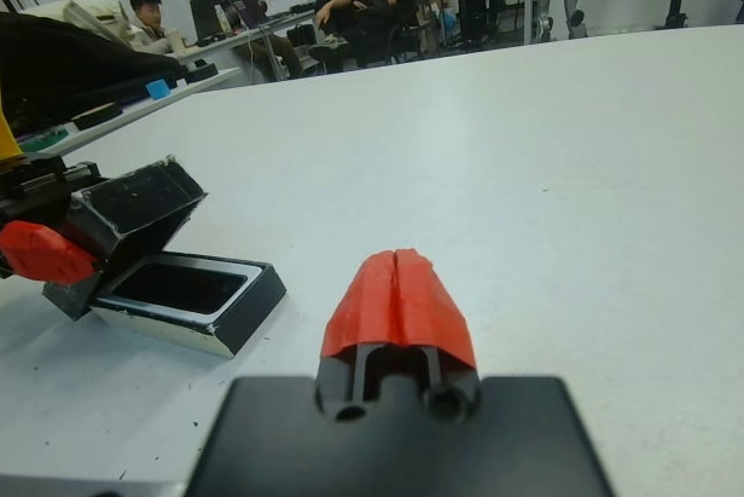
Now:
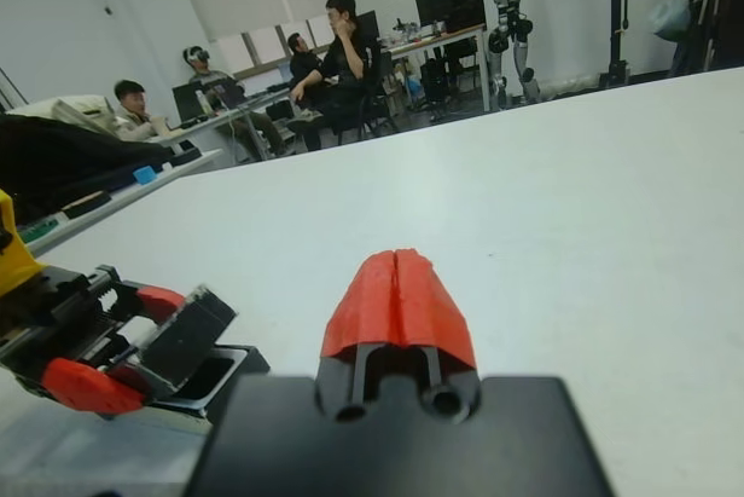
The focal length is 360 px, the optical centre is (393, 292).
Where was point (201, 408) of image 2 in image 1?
[209, 323]
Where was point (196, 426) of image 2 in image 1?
[203, 343]
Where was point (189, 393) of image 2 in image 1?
[194, 308]
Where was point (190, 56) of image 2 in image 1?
out of view
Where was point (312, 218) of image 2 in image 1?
[336, 141]
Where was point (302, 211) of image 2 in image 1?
[325, 133]
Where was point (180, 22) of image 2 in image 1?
out of view
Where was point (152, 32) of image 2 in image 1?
out of view
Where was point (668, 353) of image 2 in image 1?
out of view
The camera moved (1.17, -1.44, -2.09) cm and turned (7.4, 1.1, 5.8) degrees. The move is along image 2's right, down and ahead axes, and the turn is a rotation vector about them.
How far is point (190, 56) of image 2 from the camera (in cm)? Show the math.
Match in image 1: out of view, so can't triangulate
Estimated depth ≈ 296.0 cm
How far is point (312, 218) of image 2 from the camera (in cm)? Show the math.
Match in image 1: (336, 141)
Lens distortion: small
With the camera's turn undone = (336, 141) rotated by (-7.4, -1.1, -5.8) degrees = (319, 199)
Parallax in y = 199 - 218 = -19 px
Pixels from centre = 199 - 292 = -93 px
Depth = (focal length × move down - pixels from centre × move ahead) / parallax = (360 × (-1.44) - (-93) × (-2.09)) / (-19) = (-518.4 - 194.37) / (-19) = -712.77 / (-19) = 37.5 cm
